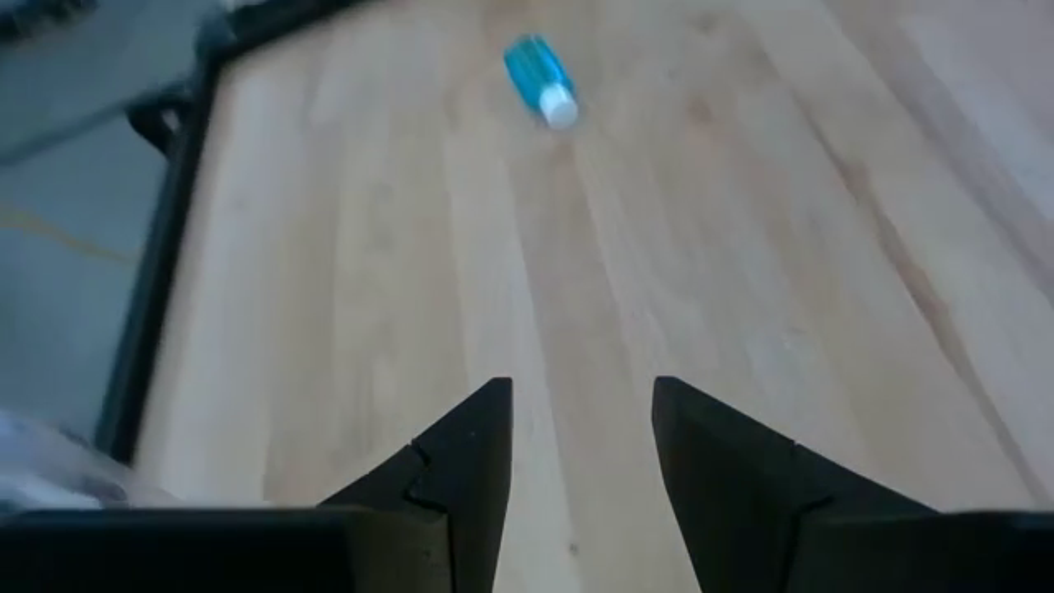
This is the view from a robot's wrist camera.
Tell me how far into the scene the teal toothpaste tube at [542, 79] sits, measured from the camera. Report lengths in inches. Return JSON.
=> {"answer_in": 14.9}
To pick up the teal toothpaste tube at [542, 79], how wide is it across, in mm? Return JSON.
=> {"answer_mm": 37}
